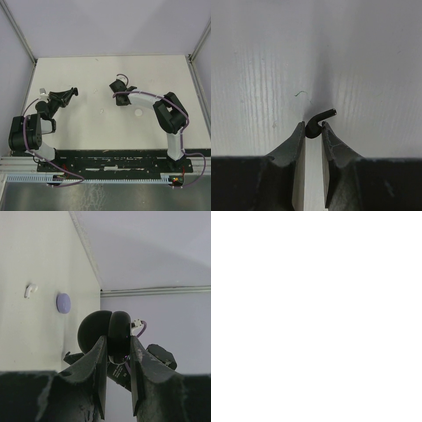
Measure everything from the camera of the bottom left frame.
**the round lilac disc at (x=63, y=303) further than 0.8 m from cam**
Nope.

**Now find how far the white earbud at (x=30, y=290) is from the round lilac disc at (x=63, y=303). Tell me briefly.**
0.113 m or so.

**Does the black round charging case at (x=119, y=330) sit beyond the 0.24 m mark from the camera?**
Nope.

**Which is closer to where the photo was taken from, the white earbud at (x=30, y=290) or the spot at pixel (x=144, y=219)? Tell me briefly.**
The white earbud at (x=30, y=290) is in front.

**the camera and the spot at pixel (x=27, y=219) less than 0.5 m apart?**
Yep.

